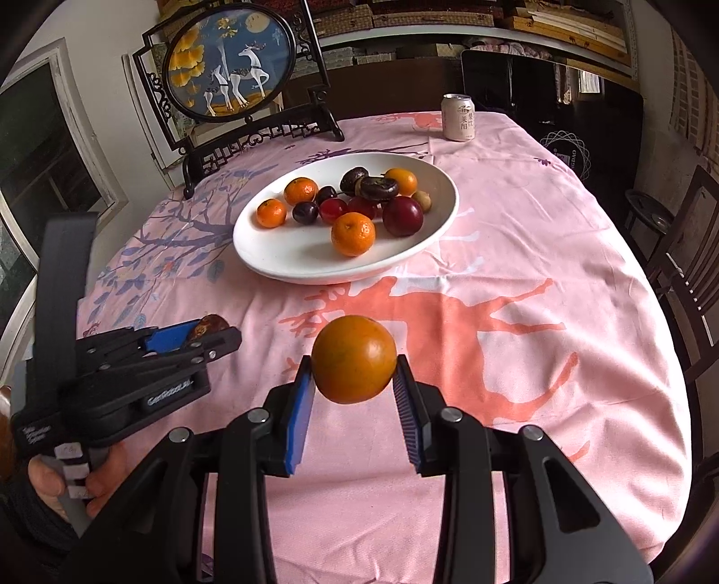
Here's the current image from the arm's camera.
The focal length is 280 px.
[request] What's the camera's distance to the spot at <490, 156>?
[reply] 36.4 cm.
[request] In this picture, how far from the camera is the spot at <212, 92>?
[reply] 43.2 cm.
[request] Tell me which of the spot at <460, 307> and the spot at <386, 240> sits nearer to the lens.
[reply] The spot at <460, 307>.
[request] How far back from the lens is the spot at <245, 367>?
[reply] 21.3 cm.
